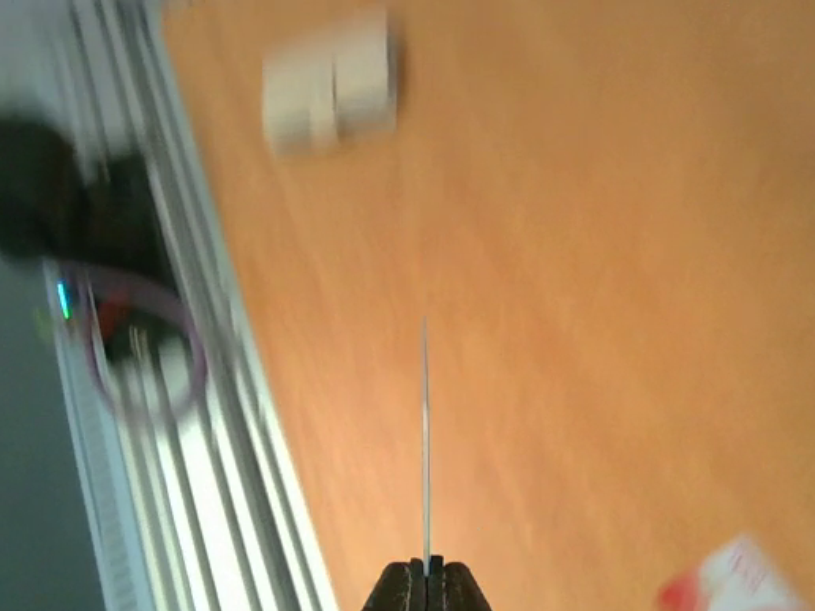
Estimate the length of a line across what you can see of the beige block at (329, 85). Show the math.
True size ≈ 11.2 cm
Opposite edges: (261, 110), (399, 61)
Size in the image = sqrt((399 - 261)^2 + (110 - 61)^2) = 146 px
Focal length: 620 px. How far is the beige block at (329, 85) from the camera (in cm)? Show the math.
Depth = focal length * true size / size in the image = 620 * 11.2 / 146 = 47.6 cm
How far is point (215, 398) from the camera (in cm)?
44.8
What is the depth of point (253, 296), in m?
0.458
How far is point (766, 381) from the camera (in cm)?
32.6
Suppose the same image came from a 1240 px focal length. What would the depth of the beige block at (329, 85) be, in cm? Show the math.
Depth = focal length * true size / size in the image = 1240 * 11.2 / 146 = 95.1 cm
